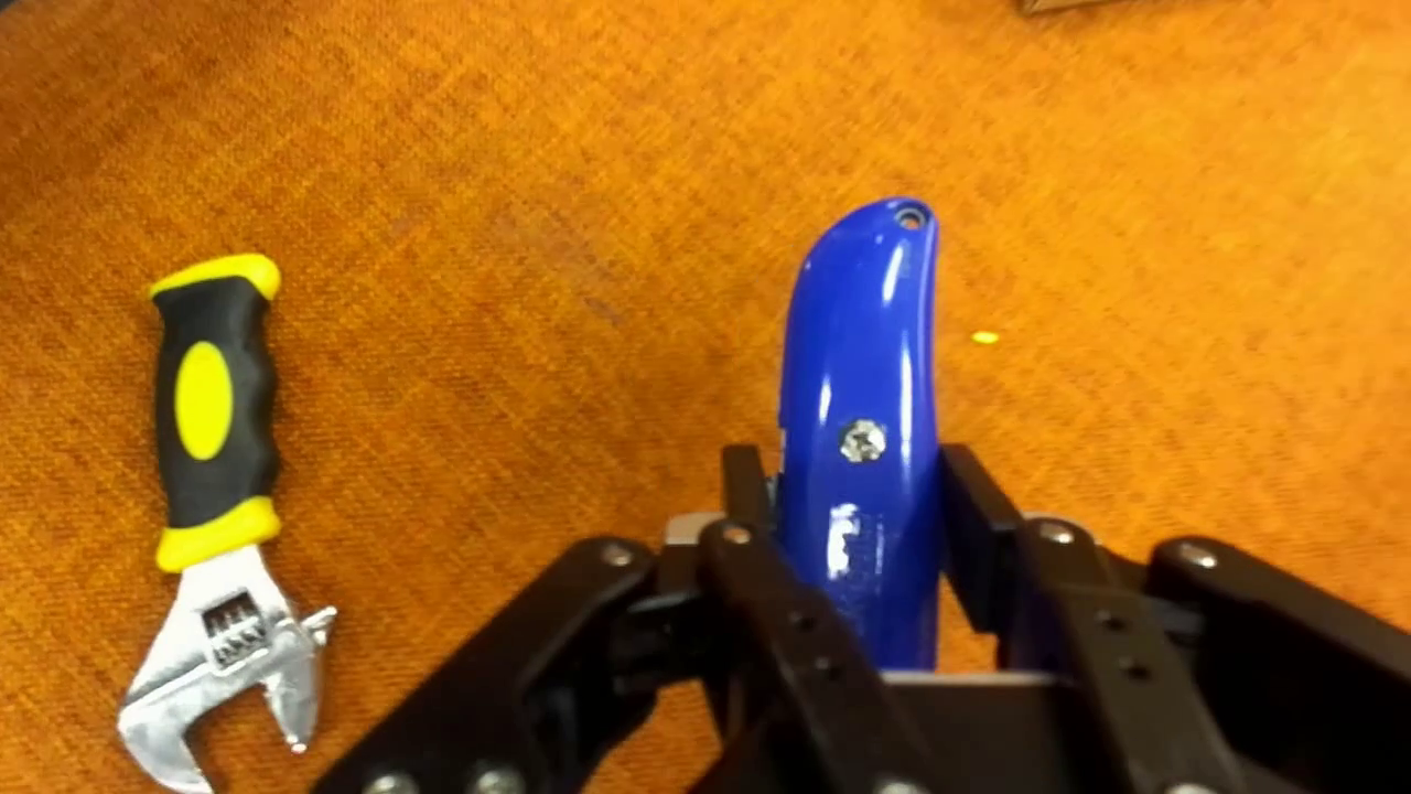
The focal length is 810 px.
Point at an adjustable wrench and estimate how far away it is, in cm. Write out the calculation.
Position in the image: (233, 643)
Edges: (224, 700), (258, 256)
Size in pixels = sqrt((258 - 224)^2 + (700 - 256)^2) = 445 px
Actual size: about 10.2 cm
Distance from the camera = focal length * actual size / size in pixels = 810 * 10.2 / 445 = 18.6 cm
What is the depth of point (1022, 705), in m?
0.093
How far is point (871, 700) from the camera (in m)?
0.083
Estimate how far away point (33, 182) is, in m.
0.207
